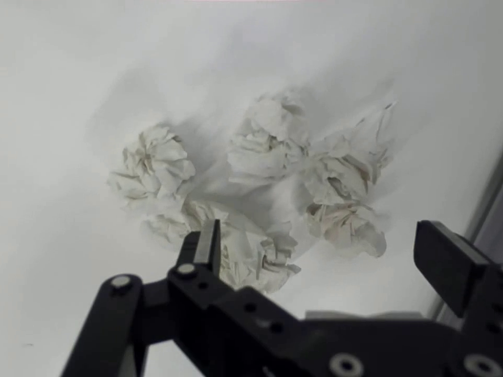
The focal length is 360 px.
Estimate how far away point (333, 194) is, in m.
0.224
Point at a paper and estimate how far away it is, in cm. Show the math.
Location: (152, 182)
Edges: (128, 145), (181, 204)
Size in pixels = sqrt((181 - 128)^2 + (204 - 145)^2) = 79 px
Actual size ≈ 4.2 cm
Depth = focal length * actual size / size in pixels = 360 * 4.2 / 79 = 19.1 cm
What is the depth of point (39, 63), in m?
0.166
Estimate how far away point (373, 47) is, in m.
0.207
